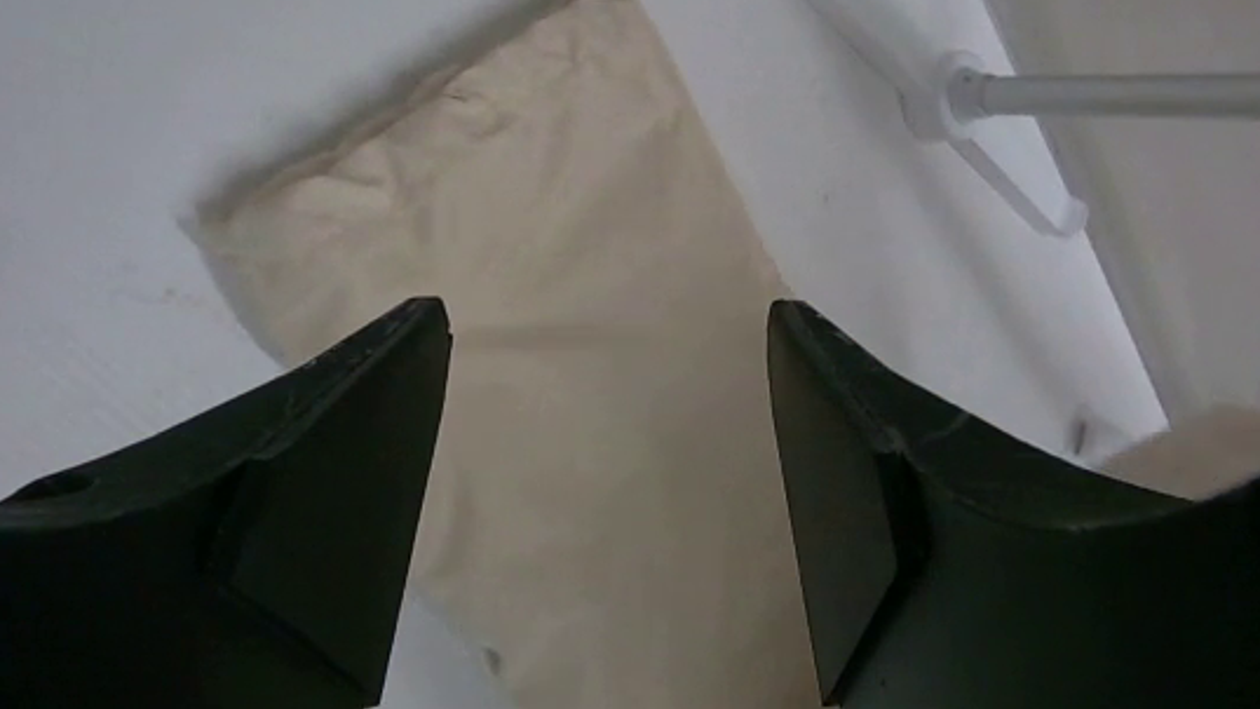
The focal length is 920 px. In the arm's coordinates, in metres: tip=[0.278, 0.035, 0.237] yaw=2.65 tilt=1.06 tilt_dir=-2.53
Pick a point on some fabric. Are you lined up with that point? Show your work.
Fabric: at (606, 541)
Going straight down, the gripper lands at: (239, 267)
Error right in the picture ≈ 0.166 m
Error up in the picture ≈ -0.139 m
Picture right, in the arm's axes = (cos(yaw), sin(yaw)) = (cos(2.65), sin(2.65)) = (-0.882, 0.472)
Picture up, in the arm's axes = (-sin(yaw), cos(yaw)) = (-0.472, -0.882)
Move = error right × picture right + error up × picture up = 0.166 × (-0.882, 0.472) + (-0.139) × (-0.472, -0.882) = (-0.081, 0.201) m
Goal = tip + move = (0.278, 0.035) + (-0.081, 0.201) = (0.197, 0.236) m
Distance to move = √((-0.081)² + 0.201²) = 0.217 m
Lined up (within 0.02 m)? 0.217 ≥ 0.02, so no
